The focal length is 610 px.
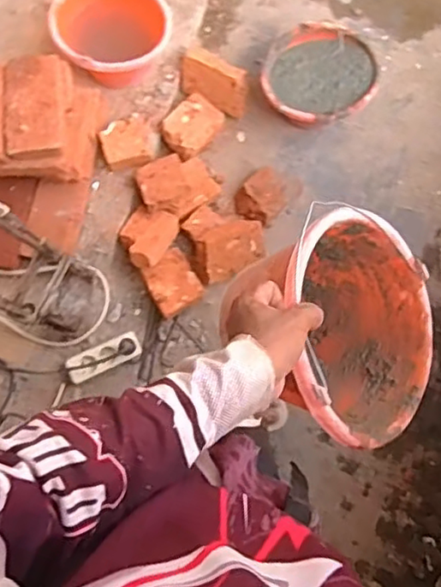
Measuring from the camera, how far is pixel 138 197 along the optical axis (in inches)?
54.87

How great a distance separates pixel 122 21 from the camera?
4.277 ft

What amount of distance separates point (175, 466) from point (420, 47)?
4.684ft

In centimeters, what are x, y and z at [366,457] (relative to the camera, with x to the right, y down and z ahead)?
(33.4, 37.2, 140.5)

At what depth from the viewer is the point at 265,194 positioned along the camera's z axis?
141.3 cm

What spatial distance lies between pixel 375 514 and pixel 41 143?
1.067 m

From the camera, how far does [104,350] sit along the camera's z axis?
135.2 centimetres

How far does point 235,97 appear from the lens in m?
1.423

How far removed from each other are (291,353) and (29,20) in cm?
134.7

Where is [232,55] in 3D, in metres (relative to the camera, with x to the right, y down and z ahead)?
(0.031, -0.613, 1.541)

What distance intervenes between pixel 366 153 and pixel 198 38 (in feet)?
1.723

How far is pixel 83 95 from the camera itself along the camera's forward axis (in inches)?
51.68

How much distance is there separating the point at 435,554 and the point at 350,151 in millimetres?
945

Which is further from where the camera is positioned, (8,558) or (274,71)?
(274,71)

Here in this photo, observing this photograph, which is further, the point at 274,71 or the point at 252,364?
the point at 274,71

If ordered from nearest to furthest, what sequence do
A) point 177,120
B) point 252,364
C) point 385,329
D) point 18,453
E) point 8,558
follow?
point 8,558, point 18,453, point 252,364, point 385,329, point 177,120

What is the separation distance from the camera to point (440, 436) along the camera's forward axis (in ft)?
4.642

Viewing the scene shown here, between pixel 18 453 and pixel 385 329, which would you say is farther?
pixel 385 329

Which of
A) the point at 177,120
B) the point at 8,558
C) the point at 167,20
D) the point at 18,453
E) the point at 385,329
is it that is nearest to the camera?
the point at 8,558

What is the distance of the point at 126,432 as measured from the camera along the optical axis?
424 millimetres

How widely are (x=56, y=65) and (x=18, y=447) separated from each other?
979mm

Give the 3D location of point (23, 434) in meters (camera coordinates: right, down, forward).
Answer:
(-0.127, 0.090, 0.405)

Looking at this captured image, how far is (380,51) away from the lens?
4.985 ft
